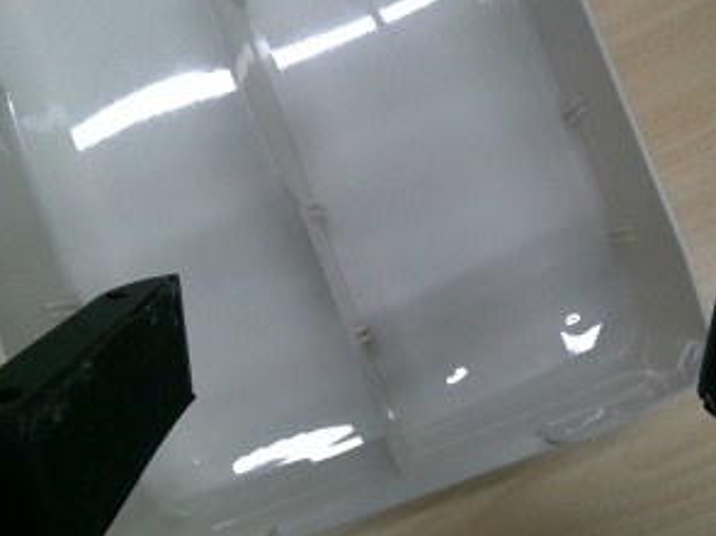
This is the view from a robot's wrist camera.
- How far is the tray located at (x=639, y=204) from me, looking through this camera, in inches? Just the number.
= 6.0
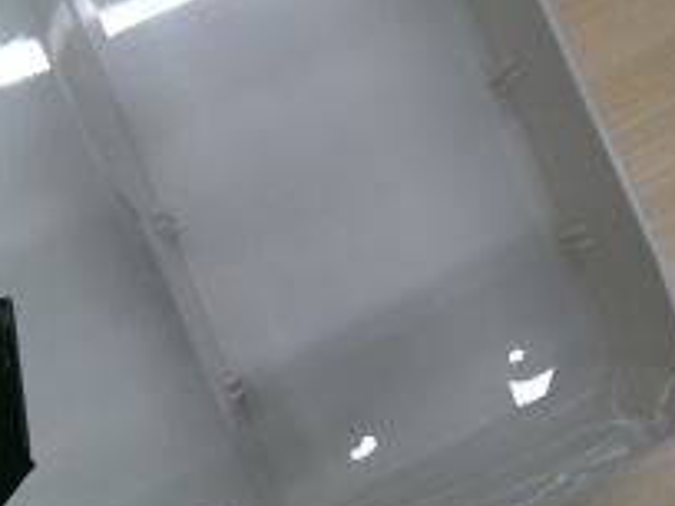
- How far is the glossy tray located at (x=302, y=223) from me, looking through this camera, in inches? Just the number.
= 6.4
